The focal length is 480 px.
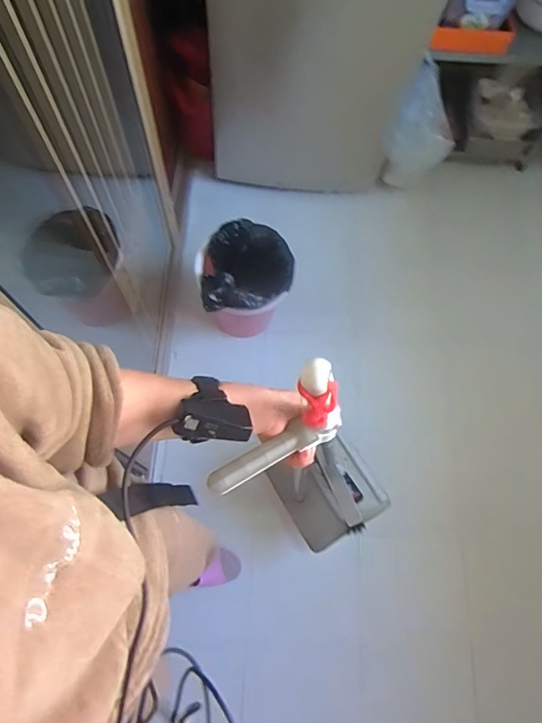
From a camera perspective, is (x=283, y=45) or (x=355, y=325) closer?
(x=283, y=45)

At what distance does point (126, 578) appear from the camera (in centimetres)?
33.6

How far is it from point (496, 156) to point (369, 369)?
872mm

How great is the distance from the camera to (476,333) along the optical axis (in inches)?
69.64

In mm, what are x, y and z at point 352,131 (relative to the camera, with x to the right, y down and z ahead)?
(248, -700, 1454)

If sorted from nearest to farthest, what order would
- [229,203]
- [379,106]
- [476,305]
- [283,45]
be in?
[283,45] → [379,106] → [229,203] → [476,305]

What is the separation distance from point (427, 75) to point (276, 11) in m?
0.542

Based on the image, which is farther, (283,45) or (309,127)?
(309,127)

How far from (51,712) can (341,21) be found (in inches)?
53.43

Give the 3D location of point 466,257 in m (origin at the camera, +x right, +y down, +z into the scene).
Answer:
(0.686, -0.366, 1.681)

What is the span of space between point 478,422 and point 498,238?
0.682 metres

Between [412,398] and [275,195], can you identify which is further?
[412,398]

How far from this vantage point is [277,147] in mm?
1474

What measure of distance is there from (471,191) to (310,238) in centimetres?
60.6

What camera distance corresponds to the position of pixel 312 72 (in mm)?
1255

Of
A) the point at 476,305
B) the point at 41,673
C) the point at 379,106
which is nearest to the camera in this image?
the point at 41,673

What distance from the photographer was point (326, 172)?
159.1cm

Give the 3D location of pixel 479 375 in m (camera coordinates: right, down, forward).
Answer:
(0.787, 0.051, 1.808)

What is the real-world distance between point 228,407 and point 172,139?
136.6cm

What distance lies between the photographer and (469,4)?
1.253 metres

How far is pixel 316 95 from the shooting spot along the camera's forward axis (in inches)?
51.64

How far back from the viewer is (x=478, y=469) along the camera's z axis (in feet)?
5.948

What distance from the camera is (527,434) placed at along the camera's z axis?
1.757 m
